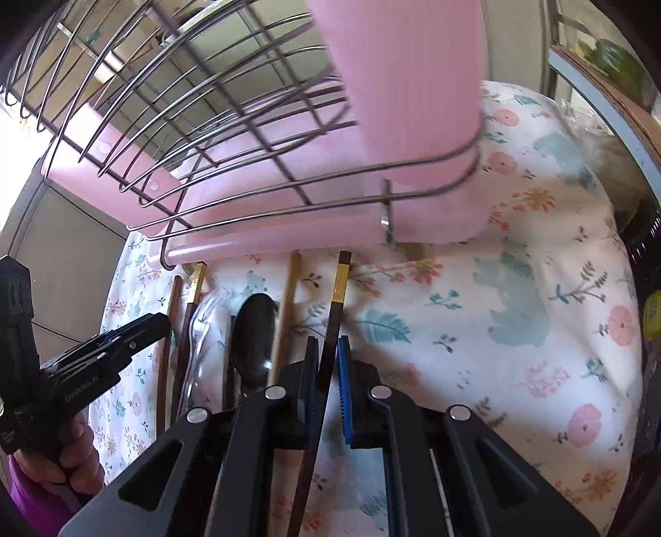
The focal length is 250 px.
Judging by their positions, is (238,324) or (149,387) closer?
(238,324)

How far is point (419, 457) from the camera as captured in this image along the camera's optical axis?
4.8 centimetres

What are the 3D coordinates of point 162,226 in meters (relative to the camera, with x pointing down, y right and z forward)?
(-0.044, -0.136, 0.173)

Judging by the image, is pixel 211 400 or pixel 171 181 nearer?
pixel 211 400

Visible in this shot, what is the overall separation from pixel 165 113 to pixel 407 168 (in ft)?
0.32

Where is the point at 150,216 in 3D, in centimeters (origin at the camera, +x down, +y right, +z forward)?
(-5.0, -13.8, 15.8)

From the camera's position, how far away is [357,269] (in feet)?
0.47

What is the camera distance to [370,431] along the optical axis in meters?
0.06

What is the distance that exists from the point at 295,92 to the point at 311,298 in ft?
0.35

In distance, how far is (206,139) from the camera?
0.08 meters

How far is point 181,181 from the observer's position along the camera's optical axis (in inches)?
7.60

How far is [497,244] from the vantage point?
11.9cm

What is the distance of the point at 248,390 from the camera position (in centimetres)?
13.0

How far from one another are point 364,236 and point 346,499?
133mm

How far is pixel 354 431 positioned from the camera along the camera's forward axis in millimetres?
64

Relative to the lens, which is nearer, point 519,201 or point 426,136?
point 426,136

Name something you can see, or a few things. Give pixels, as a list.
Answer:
- gold band (340,283)

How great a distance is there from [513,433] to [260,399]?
0.11 metres
